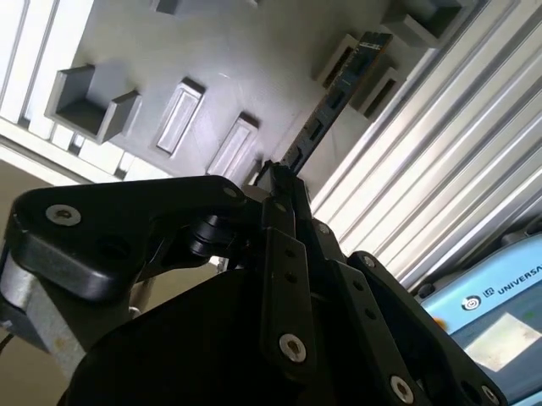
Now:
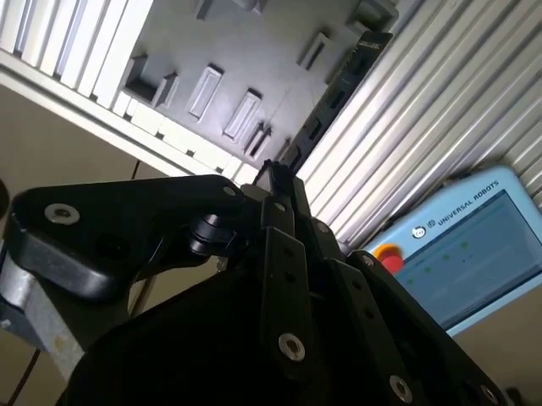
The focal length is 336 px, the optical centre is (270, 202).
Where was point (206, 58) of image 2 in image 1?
[179, 71]
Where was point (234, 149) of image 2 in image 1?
hidden
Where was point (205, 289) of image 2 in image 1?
on the gripper
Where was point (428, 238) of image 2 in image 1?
[483, 310]
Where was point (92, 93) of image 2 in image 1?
[23, 117]
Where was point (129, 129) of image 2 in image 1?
[77, 167]
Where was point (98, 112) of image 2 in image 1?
[32, 142]
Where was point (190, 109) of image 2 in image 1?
[159, 142]
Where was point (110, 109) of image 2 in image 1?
[49, 139]
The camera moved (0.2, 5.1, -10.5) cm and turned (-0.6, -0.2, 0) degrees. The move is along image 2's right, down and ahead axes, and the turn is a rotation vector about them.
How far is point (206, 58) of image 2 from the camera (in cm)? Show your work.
In image 1: (179, 71)
Lens distortion: small
With the camera's turn undone = (179, 71) rotated by (0.6, 0.2, 0) degrees = (180, 67)
Disparity in x = 180 − 206 = -26 px
Pixels from centre = 180 − 270 = -90 px
Depth = (focal length × move right − pixels from centre × move ahead) / disparity = (336 × 0.2 − (-90) × (-10.5)) / (-26) = (67.2 − 945) / (-26) = -877.8 / (-26) = 33.8 cm
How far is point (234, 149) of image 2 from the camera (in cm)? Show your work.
In image 1: hidden, so can't triangulate
Depth by eye ≈ 38.4 cm
